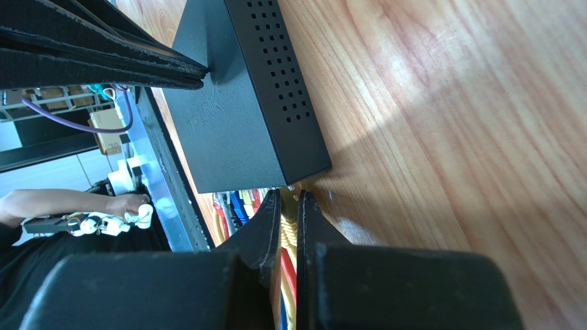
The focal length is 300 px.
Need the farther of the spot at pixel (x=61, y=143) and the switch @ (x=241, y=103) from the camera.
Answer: The spot at pixel (x=61, y=143).
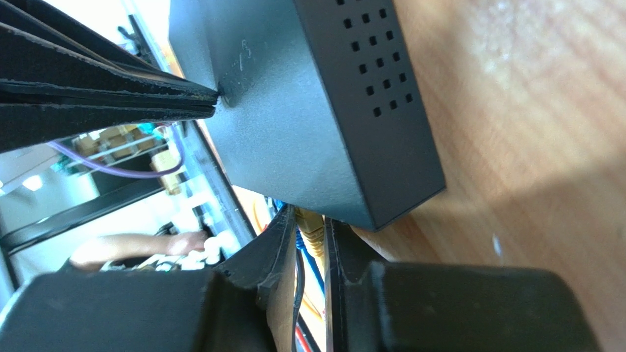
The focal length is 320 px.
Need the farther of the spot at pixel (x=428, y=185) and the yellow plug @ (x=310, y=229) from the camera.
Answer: The yellow plug @ (x=310, y=229).
